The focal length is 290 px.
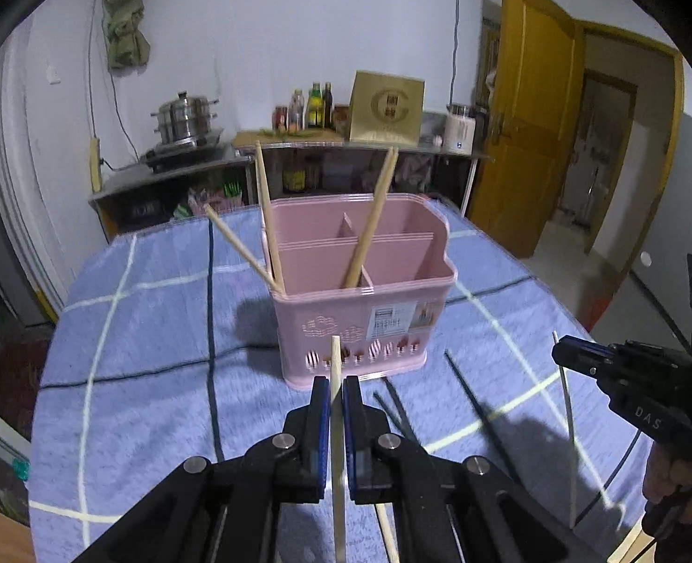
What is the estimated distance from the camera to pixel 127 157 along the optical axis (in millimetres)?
1075

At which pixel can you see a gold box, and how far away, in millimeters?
(386, 108), 995 millimeters

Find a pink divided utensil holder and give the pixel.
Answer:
(365, 287)

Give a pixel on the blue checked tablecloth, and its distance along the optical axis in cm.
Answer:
[155,357], 25.3 cm

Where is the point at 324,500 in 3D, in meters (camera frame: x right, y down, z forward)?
(-0.016, 0.163, 0.170)

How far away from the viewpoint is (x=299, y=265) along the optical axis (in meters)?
0.221

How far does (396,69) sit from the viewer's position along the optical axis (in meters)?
1.248

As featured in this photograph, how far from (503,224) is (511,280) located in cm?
145.3

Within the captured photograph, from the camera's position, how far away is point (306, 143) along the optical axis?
100.3 cm

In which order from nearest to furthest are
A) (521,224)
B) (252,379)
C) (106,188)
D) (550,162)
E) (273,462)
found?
1. (273,462)
2. (252,379)
3. (106,188)
4. (550,162)
5. (521,224)

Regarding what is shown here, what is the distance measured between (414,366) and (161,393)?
0.255 metres

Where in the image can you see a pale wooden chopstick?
(335, 357)

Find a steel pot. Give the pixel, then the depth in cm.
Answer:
[183, 119], 90.8 cm

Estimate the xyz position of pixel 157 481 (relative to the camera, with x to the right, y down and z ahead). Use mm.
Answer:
(-157, 161, 155)

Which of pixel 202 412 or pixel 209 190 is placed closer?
pixel 202 412

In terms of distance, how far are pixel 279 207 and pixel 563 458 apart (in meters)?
0.371

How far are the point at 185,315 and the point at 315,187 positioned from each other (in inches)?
50.11

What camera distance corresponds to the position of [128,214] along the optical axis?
1.016m

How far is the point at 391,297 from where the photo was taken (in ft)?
0.677

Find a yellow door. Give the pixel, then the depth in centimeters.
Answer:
(528, 124), 119.7 centimeters

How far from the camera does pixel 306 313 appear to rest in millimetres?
196

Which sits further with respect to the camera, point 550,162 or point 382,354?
point 550,162

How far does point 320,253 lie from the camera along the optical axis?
22.2 centimetres
